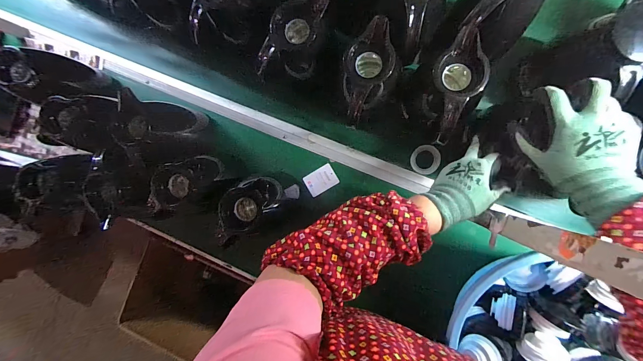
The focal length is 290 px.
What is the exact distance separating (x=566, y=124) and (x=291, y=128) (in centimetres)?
47.1

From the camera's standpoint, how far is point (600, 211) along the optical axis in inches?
12.97

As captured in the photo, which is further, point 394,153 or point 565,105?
point 394,153

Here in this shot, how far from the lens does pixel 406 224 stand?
35.6cm

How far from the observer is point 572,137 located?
1.111ft

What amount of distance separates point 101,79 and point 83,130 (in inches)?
7.70

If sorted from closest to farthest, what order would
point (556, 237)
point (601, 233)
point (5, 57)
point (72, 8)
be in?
point (556, 237) < point (601, 233) < point (5, 57) < point (72, 8)

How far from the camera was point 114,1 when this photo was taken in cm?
50.7

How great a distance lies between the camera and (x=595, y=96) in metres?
0.333

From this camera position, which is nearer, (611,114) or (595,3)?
(611,114)

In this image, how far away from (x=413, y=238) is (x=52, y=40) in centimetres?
89.2

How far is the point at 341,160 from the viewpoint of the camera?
0.615 meters

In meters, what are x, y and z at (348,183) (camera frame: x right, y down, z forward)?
(0.058, 0.007, 0.620)

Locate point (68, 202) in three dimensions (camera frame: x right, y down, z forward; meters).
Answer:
(-0.542, 0.048, 0.612)

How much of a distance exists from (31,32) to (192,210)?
562mm

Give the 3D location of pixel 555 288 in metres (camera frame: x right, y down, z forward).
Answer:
(0.386, 0.178, 0.471)

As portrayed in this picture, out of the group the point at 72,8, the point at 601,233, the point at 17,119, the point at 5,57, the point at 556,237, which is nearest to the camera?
the point at 556,237

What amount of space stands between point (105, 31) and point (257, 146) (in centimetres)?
45.7

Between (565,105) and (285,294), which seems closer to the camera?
(285,294)

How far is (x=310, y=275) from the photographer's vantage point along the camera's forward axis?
31.8cm

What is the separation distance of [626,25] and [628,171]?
19.9 centimetres

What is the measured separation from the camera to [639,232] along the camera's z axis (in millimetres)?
287

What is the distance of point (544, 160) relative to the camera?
36.4 cm
